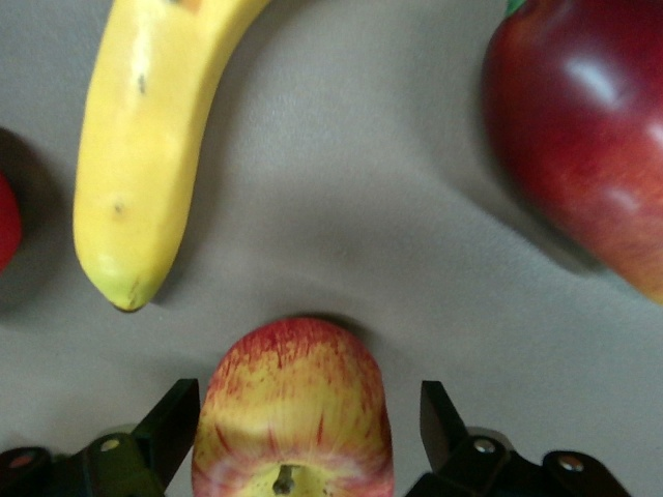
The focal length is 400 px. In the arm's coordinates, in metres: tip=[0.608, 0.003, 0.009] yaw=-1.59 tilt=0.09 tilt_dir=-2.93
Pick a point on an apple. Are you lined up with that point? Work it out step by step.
Apple: pixel (295, 415)
Spot straight below the gripper: (309, 404)
Error right in the image ≈ 0.000 m
Error up in the image ≈ 0.026 m, ignoring height (the point only appears below the landing spot because of the viewpoint)
Image right, in the arm's axes = (cos(yaw), sin(yaw)) = (cos(-1.59), sin(-1.59)) = (-0.019, -1.000)
Image up, in the arm's axes = (-sin(yaw), cos(yaw)) = (1.000, -0.019)
Move = error right × image right + error up × image up = 0.000 × (-0.019, -1.000) + 0.026 × (1.000, -0.019) = (0.026, 0.000) m
Goal = tip + move = (0.608, 0.003) + (0.026, 0.000) = (0.634, 0.003) m
Length of the move = √(0.026² + 0.000²) = 0.026 m
Lined up (within 0.02 m)? 0.026 ≥ 0.02, so no
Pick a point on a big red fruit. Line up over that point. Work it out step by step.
Big red fruit: pixel (579, 136)
Spot straight below the gripper: (309, 404)
Error right in the image ≈ 0.078 m
Error up in the image ≈ 0.102 m
Image right, in the arm's axes = (cos(yaw), sin(yaw)) = (cos(-1.59), sin(-1.59)) = (-0.019, -1.000)
Image up, in the arm's axes = (-sin(yaw), cos(yaw)) = (1.000, -0.019)
Move = error right × image right + error up × image up = 0.078 × (-0.019, -1.000) + 0.102 × (1.000, -0.019) = (0.101, -0.080) m
Goal = tip + move = (0.608, 0.003) + (0.101, -0.080) = (0.709, -0.077) m
Length of the move = √(0.101² + (-0.080)²) = 0.129 m
Already lined up (within 0.02 m)? 0.129 ≥ 0.02, so no
